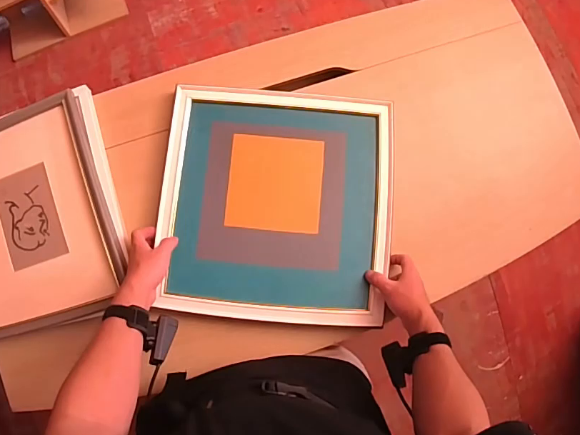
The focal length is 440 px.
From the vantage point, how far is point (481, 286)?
1.564 m

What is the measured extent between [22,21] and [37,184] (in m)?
1.348

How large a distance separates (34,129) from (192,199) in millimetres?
325

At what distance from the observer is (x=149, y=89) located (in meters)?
0.766

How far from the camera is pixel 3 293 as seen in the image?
66.3 centimetres

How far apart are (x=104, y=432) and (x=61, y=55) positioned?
1659 mm

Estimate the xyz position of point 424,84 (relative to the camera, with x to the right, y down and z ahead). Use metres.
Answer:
(0.275, -0.249, 0.823)

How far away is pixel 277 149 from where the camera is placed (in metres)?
0.756

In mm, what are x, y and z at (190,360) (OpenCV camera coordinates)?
(-154, 242, 693)

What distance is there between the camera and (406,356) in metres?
0.632

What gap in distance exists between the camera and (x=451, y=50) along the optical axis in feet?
2.737

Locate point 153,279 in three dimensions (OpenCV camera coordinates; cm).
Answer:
(-19.2, 9.3, 61.1)

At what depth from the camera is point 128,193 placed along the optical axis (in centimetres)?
74.3

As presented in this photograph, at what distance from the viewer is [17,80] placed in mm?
1539

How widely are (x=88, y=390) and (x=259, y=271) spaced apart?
1.205 ft

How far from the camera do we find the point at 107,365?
0.455 metres

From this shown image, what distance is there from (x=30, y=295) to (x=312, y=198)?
519mm

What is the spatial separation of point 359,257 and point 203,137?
341 millimetres
